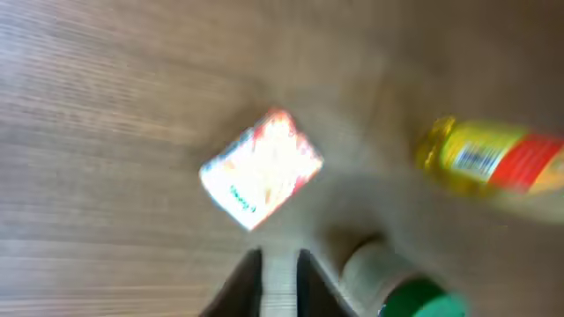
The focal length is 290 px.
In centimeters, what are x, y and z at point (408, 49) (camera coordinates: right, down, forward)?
(11.2, -9.4, 24.7)

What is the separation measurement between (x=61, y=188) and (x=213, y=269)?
12.6 centimetres

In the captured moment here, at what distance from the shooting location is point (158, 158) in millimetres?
203

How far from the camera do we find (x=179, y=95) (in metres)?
0.197

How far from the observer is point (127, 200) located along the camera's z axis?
0.666ft

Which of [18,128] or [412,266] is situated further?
[412,266]

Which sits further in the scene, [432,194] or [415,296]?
[432,194]

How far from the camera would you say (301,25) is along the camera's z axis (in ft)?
0.695

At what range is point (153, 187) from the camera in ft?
0.678

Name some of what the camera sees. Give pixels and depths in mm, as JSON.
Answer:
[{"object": "green-capped bottle", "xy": [397, 286], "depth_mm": 228}, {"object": "yellow bottle", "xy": [493, 158], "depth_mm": 206}]

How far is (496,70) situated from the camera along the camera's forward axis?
28.1 cm

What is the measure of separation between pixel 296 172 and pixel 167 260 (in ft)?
0.403

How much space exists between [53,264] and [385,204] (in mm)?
275

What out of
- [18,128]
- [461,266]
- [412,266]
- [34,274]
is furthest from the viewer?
[461,266]

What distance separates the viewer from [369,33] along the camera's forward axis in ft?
0.759

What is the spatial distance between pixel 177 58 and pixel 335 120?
130 mm

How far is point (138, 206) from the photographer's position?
0.678 ft

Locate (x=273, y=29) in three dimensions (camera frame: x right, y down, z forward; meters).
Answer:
(-0.004, -0.093, 0.206)
